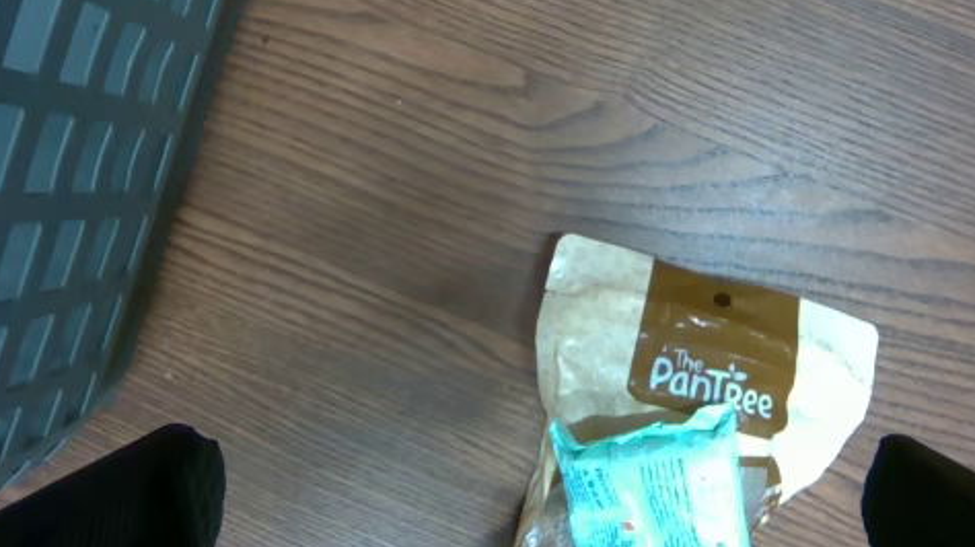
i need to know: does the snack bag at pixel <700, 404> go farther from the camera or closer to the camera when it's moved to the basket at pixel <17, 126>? Closer.
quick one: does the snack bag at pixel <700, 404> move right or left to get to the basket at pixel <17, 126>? Left.
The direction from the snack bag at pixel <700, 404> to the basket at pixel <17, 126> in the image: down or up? Up.
